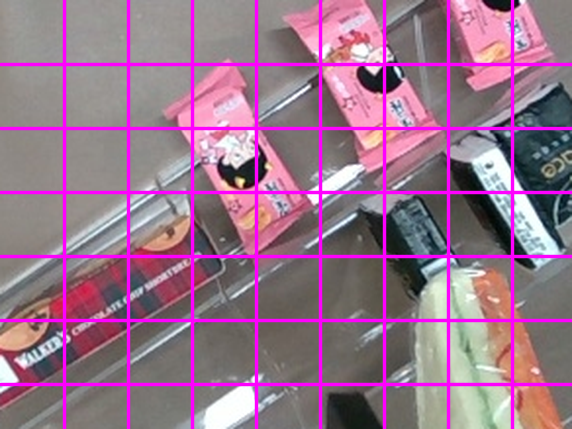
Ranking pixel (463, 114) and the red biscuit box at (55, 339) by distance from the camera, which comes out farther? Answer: Pixel (463, 114).
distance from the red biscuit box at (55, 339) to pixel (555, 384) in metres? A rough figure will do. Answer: Approximately 0.39 m.
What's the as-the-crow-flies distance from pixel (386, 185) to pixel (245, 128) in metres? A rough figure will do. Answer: Approximately 0.11 m.
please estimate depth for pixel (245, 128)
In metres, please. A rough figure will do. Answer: Approximately 0.50 m.
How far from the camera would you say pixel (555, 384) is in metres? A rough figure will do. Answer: Approximately 0.63 m.
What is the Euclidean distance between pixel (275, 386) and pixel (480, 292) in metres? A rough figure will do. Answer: Approximately 0.22 m.
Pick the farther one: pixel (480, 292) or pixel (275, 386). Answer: Pixel (275, 386).
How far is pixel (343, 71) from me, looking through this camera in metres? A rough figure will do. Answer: Approximately 0.51 m.
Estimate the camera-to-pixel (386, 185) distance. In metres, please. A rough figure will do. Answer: Approximately 0.55 m.
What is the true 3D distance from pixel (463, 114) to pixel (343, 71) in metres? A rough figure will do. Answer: Approximately 0.12 m.
